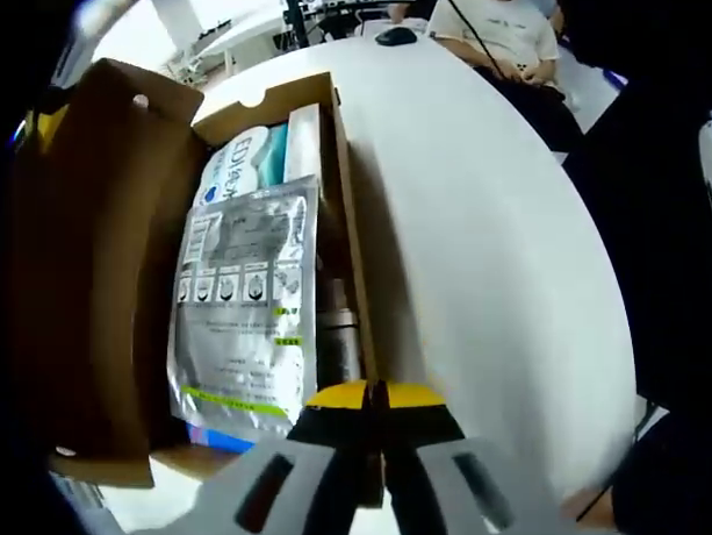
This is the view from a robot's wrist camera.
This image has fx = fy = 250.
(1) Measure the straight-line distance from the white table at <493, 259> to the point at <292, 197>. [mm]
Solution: I'd say 163 mm.
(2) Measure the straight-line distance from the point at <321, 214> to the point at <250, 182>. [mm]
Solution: I'd say 69 mm.
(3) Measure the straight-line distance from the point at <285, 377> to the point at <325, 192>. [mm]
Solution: I'd say 113 mm.
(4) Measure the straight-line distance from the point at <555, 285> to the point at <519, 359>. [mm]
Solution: I'd say 75 mm.
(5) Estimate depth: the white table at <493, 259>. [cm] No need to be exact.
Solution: About 18 cm.
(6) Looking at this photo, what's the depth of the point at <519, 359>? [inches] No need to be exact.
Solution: Estimated at 6 in.
